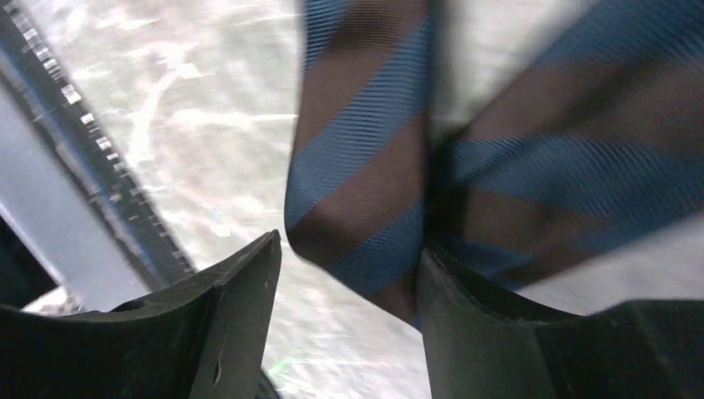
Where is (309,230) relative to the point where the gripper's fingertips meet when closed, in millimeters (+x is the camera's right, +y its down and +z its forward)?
(-15, -5, 4)

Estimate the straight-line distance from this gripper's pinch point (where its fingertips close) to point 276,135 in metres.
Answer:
0.065

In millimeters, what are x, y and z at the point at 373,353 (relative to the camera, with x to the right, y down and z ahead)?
(9, 95, 220)

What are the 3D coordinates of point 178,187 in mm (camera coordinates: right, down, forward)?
(-127, -7, 252)

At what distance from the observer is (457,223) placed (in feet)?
0.430

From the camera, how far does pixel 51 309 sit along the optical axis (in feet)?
2.120

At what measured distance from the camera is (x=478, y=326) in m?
0.065

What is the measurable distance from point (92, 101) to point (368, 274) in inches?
9.89

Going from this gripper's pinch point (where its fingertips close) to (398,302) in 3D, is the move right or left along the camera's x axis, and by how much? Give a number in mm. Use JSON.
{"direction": "right", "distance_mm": 22}

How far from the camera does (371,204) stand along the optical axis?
0.134 meters

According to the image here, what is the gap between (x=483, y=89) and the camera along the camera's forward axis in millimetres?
116

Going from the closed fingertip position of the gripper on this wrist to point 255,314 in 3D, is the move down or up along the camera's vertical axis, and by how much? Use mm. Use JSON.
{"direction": "down", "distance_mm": 18}

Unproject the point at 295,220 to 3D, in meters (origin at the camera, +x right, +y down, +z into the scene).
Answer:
(-0.027, 0.010, 0.154)

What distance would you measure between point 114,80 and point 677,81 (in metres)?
0.282

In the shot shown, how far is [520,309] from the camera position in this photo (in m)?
0.073

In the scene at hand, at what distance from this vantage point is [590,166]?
0.103 meters

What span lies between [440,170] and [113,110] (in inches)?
9.46

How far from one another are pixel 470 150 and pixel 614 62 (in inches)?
1.76

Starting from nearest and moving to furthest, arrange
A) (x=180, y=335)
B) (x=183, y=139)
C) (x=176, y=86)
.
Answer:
(x=180, y=335), (x=176, y=86), (x=183, y=139)

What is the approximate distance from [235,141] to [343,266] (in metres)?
0.095

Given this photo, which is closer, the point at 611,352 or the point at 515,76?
the point at 611,352

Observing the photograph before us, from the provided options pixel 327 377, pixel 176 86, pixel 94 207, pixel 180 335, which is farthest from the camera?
pixel 94 207

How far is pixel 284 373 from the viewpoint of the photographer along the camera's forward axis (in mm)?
305

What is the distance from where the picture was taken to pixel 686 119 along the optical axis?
3.50 inches

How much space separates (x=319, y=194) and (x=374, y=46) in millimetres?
59

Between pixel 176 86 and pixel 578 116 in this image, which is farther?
pixel 176 86

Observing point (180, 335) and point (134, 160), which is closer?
point (180, 335)
